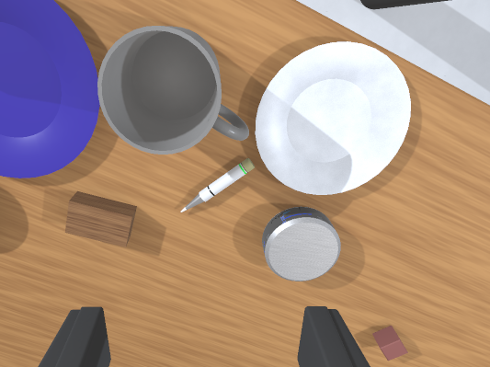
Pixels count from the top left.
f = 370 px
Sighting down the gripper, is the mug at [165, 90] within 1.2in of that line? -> No
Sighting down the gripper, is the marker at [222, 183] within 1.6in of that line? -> No
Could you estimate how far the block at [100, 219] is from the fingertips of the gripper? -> ~313mm
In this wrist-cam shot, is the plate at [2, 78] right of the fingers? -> No
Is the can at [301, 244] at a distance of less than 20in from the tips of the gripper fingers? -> Yes
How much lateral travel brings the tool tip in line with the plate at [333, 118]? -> Right: 133mm
